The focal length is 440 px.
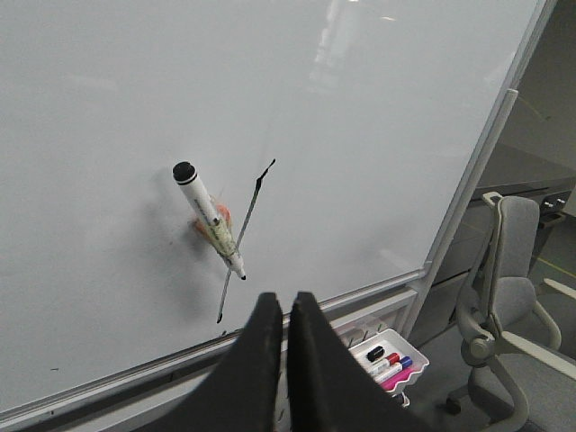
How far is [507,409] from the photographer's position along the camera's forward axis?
1.151m

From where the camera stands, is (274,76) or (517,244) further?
(517,244)

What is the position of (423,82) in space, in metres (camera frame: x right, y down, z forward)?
(0.147, -0.126, 0.484)

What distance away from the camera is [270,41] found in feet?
1.052

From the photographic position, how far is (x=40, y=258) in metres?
0.272

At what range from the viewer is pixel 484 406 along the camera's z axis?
1211mm

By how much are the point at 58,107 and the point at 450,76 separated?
1.398ft

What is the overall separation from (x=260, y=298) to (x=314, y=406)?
1.58 inches

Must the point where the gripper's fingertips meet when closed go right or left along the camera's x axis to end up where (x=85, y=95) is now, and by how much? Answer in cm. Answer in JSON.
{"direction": "left", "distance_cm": 11.3}

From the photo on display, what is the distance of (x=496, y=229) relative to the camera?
1154mm

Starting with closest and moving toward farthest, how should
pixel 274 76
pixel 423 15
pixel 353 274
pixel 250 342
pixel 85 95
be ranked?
pixel 250 342 < pixel 85 95 < pixel 274 76 < pixel 423 15 < pixel 353 274

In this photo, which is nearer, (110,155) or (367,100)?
(110,155)

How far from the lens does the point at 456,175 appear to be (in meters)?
0.670

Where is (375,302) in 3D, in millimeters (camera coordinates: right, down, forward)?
(137, 165, 700)

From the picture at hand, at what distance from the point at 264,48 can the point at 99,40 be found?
11.7 cm

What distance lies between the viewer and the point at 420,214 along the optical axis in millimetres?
645

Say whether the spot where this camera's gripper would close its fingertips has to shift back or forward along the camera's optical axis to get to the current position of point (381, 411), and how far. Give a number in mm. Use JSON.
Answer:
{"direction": "back", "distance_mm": 51}

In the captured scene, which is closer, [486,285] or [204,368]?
[204,368]

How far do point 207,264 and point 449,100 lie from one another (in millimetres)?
359

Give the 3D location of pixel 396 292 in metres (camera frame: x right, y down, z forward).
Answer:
(0.182, 0.160, 0.752)

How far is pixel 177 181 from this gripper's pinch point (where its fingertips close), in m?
0.201

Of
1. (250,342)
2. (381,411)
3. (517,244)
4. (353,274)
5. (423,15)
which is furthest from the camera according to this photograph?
(517,244)

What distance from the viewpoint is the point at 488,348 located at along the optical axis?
113.3 cm

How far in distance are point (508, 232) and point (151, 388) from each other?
106.7 cm

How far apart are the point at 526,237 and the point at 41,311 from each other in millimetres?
1345

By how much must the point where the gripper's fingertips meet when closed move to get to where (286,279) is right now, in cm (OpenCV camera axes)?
(-0.2, 5.5, 36.1)

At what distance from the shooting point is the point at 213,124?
1.042 ft
